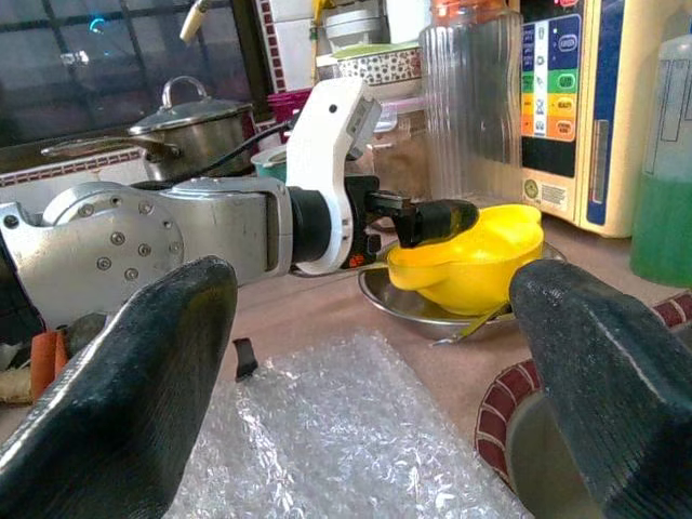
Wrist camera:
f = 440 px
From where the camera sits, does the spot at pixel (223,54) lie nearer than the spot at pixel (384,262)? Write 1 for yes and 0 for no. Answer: 0
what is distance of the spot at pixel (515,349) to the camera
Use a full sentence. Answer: The distance between the lens and the spot at pixel (515,349) is 28.4 centimeters.
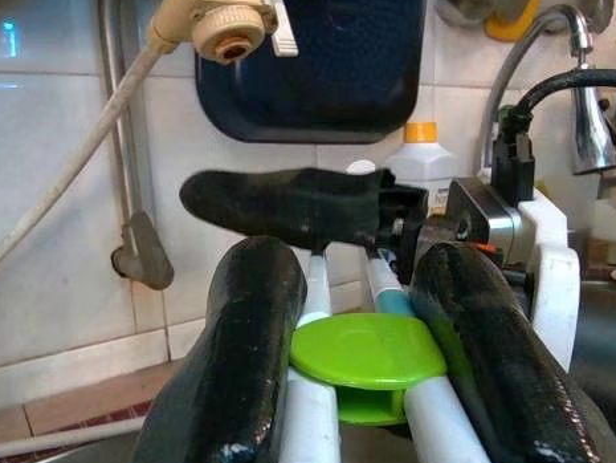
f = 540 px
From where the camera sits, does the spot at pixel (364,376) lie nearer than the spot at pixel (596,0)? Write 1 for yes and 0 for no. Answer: 1
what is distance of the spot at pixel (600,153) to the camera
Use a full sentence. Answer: The distance between the lens and the spot at pixel (600,153) is 52.2 centimeters.
